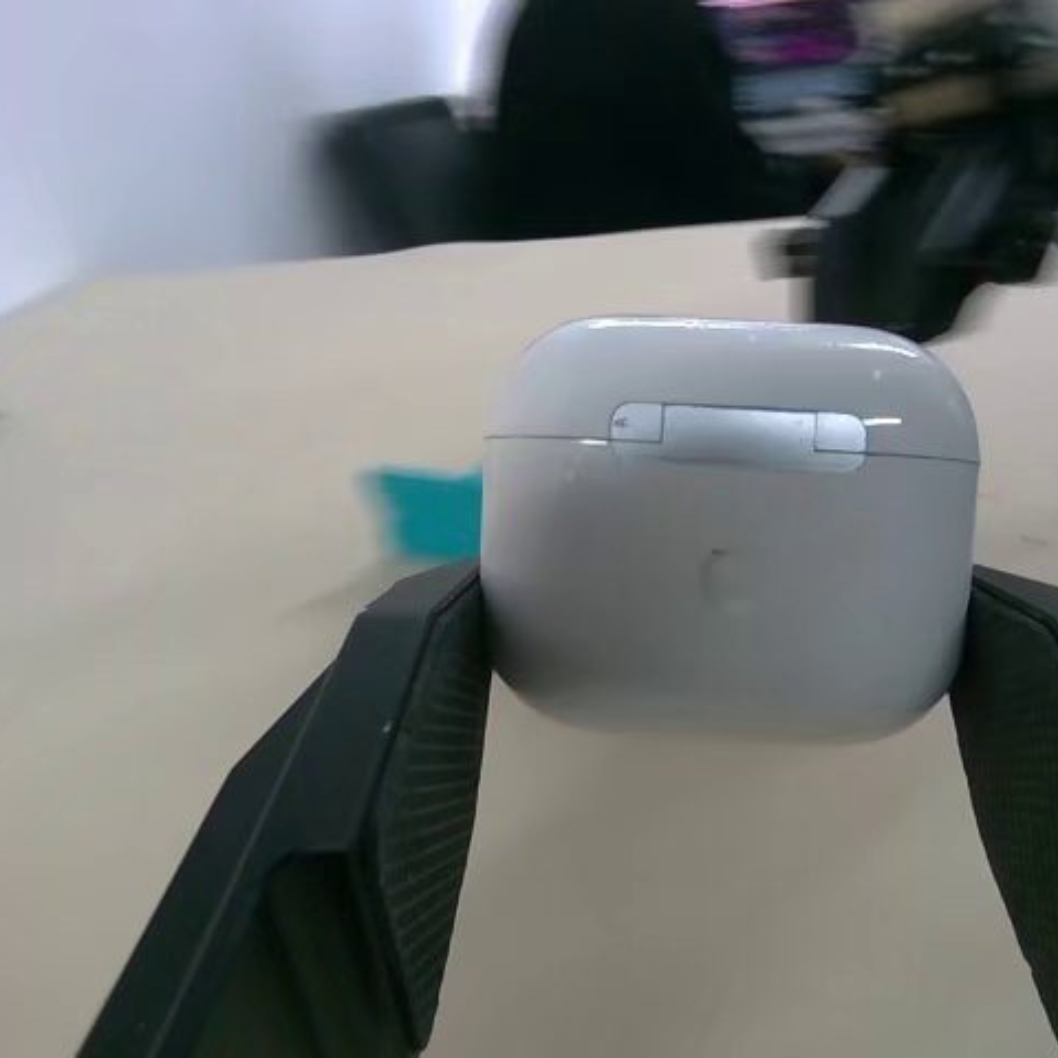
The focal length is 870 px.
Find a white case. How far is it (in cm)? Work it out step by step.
Position in the image: (730, 505)
Endpoints: (487, 514), (971, 538)
Size in the image = √((971 - 487)² + (538 - 514)²) = 485 px
Actual size ≈ 5.0 cm
Depth = focal length · actual size / size in the image = 870 · 5.0 / 485 = 9.0 cm
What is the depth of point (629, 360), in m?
0.087
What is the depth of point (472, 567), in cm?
9.8
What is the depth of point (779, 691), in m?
0.088
